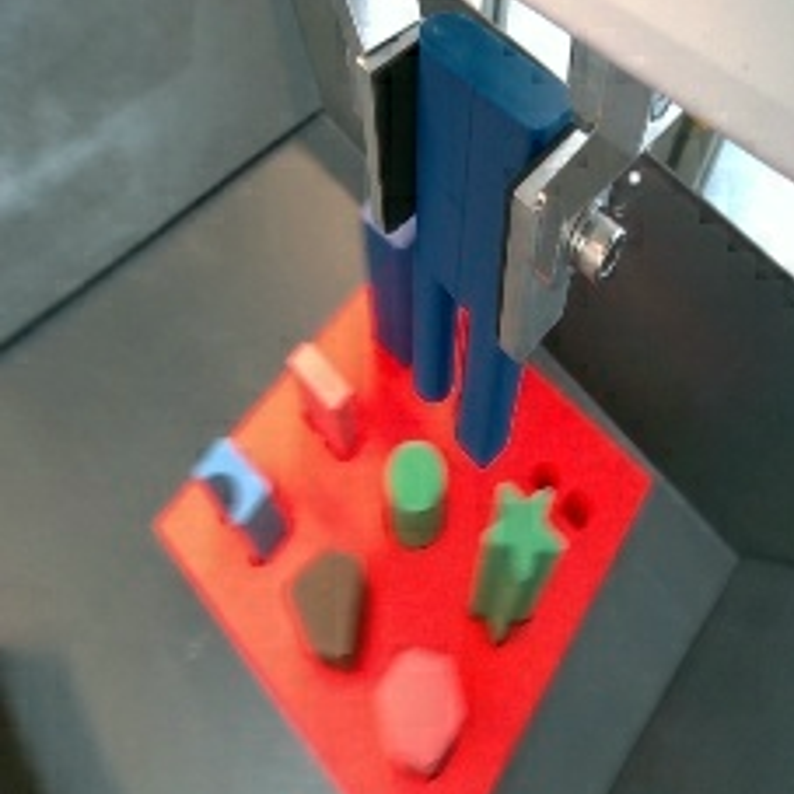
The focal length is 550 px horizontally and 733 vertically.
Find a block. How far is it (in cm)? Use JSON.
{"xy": [421, 704], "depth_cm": 21.5}
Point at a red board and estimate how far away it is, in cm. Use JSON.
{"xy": [417, 599], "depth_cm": 32.9}
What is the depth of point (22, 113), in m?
0.444
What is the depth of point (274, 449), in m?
0.365
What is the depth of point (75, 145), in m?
0.463
